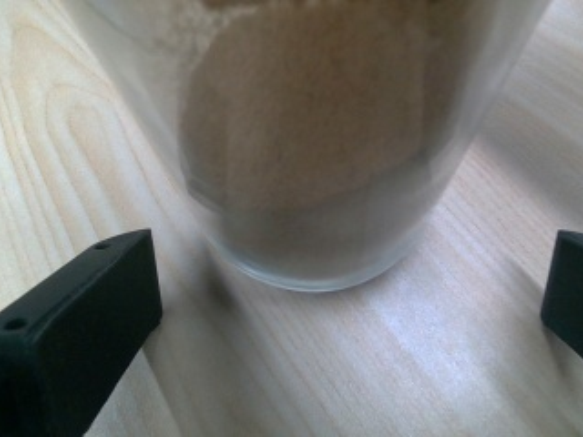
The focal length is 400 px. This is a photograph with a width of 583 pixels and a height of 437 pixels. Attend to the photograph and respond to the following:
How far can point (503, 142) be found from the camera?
0.490 feet

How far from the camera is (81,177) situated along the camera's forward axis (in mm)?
157

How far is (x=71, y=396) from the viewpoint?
0.07 metres

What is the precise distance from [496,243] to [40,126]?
0.18 metres

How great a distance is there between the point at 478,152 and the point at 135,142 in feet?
0.45

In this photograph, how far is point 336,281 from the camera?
123 mm

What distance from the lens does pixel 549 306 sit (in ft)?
0.29

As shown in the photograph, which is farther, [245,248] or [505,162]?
[505,162]

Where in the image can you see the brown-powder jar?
(321, 137)

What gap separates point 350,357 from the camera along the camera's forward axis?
0.12 meters

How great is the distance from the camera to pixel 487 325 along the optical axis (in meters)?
0.12

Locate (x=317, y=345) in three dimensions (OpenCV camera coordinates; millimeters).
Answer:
(8, 38, 120)

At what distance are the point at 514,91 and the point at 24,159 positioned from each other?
0.20 m

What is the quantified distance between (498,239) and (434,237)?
0.071 feet

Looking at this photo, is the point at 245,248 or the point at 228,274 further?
the point at 228,274

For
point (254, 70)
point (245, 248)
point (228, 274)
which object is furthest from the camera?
point (228, 274)

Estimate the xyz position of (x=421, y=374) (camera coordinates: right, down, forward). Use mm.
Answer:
(38, 45, 113)

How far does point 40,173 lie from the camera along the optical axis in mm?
160
